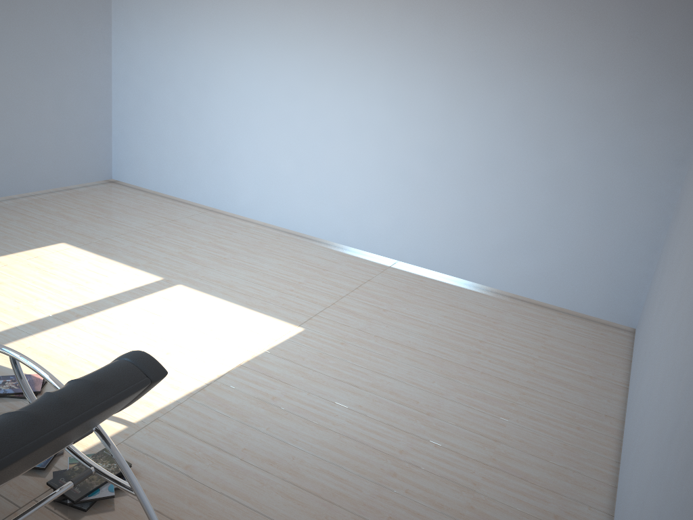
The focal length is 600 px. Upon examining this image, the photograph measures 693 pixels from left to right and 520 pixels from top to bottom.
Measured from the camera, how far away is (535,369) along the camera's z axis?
4.39m

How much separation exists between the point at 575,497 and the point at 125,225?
4913mm

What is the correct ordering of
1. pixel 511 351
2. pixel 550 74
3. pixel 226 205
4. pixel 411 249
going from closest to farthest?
pixel 511 351, pixel 550 74, pixel 411 249, pixel 226 205

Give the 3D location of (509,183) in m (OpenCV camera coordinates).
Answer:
(1.48, -0.69, 5.45)

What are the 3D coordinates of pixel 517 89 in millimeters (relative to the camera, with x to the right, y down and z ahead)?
(1486, -1486, 5218)

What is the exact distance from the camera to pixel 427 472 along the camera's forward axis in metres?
3.15

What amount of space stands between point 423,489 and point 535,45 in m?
3.80

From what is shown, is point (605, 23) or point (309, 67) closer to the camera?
point (605, 23)

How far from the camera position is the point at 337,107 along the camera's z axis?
6037mm

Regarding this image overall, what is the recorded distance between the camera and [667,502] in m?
1.82

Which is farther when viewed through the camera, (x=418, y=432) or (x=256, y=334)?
(x=256, y=334)

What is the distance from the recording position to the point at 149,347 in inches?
157

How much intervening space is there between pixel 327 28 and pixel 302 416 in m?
3.98

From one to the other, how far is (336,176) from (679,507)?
16.3ft

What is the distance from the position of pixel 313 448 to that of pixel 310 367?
84 centimetres

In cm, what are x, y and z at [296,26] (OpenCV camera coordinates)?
(-51, -234, 603)

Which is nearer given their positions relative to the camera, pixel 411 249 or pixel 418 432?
pixel 418 432

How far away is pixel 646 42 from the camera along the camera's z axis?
185 inches

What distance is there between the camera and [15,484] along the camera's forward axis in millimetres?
2706

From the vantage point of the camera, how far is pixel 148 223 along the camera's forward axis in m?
6.38

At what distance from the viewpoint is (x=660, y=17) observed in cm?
462

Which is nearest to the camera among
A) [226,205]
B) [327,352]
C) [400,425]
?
[400,425]

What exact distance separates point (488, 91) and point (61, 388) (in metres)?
4.51
